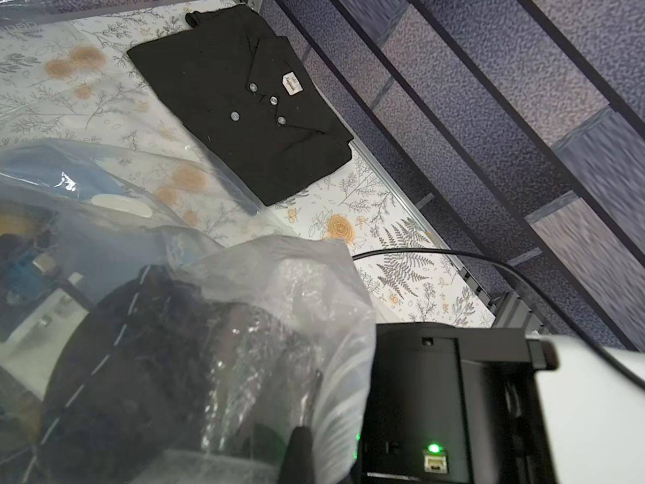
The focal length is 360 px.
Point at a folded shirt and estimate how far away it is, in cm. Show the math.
Location: (249, 102)
Edge pixels: (185, 17), (309, 185)
Apparent size = √((309 - 185)² + (185 - 17)²) = 209 px
Real size ≈ 31.3 cm
Distance = focal length · real size / apparent size = 360 · 31.3 / 209 = 53.9 cm
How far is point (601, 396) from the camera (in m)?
0.12
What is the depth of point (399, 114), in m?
0.62
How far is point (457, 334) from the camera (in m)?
0.13
